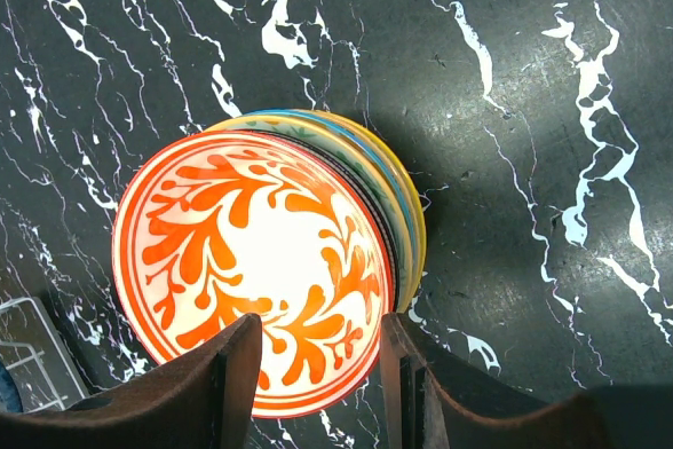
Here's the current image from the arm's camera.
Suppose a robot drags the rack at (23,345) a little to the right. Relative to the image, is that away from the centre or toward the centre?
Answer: toward the centre
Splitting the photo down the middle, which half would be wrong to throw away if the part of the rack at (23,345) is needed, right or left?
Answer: left
